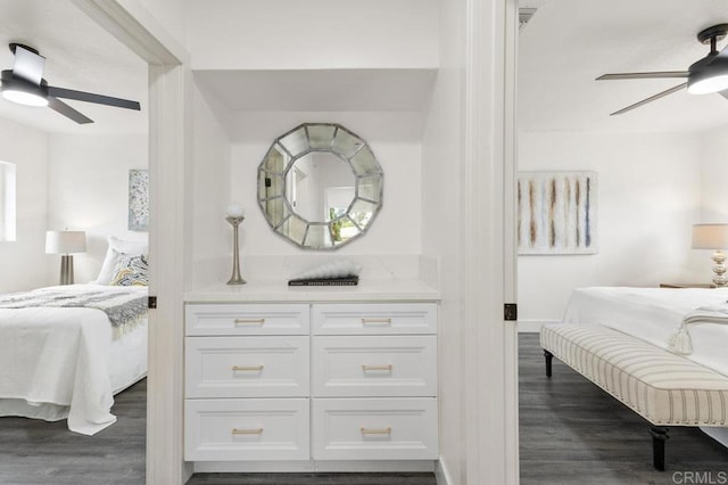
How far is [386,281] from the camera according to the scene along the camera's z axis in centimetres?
231

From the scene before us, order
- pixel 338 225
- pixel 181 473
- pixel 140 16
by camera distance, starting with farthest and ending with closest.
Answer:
pixel 338 225, pixel 181 473, pixel 140 16

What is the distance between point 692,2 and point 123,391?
448 cm

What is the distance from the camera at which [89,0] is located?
4.15 ft

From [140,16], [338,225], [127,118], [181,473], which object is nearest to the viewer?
[140,16]

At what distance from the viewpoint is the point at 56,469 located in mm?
1948

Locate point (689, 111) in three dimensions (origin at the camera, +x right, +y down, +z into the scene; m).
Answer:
(3.27, -1.32, 3.80)

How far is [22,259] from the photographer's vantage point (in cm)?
429

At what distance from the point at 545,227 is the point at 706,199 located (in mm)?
1928

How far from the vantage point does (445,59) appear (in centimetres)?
171

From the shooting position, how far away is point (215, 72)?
1.89 metres

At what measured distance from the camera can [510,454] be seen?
1283mm

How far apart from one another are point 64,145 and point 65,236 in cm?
116

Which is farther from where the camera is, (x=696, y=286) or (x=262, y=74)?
(x=696, y=286)

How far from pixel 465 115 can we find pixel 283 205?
1.43 m

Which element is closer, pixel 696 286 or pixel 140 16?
pixel 140 16

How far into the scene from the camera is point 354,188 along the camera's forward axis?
8.10 ft

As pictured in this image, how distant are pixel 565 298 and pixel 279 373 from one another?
13.0ft

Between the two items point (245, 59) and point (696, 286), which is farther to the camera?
point (696, 286)

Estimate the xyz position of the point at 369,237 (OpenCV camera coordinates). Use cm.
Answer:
(3, -3, 246)

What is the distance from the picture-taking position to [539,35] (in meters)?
2.39

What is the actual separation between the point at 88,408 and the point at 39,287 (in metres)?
3.04

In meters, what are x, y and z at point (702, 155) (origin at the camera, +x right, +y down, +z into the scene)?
(4.07, -1.05, 4.56)
